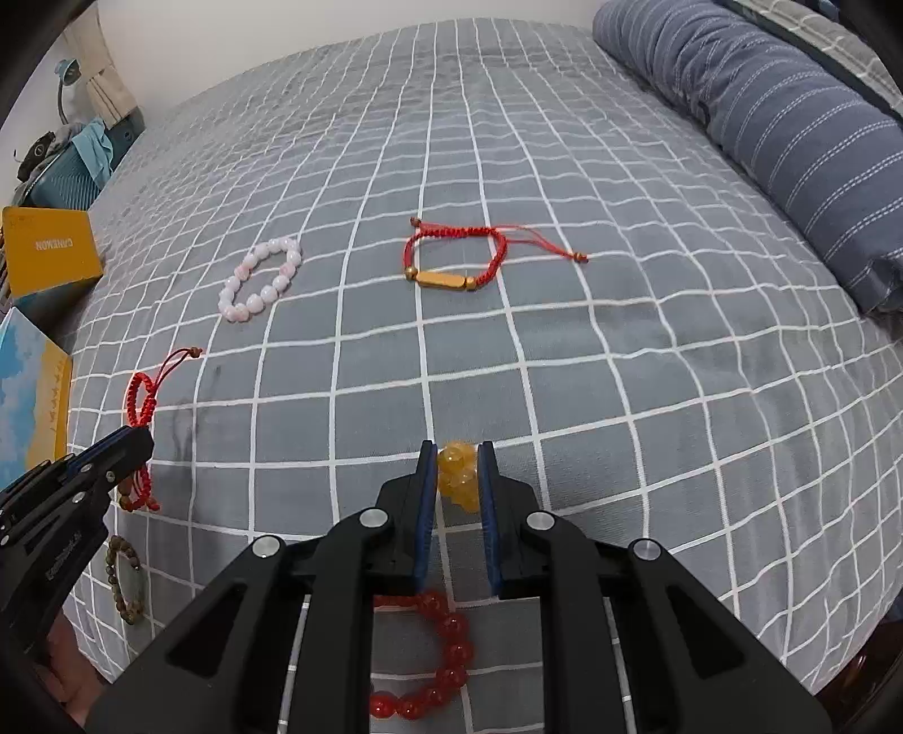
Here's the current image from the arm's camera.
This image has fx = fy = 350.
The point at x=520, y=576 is 0.083 m above the bed.
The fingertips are 0.026 m off the bed.
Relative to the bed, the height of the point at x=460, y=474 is 0.026 m.
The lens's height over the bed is 0.157 m.
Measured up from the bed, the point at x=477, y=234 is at 0.000 m.
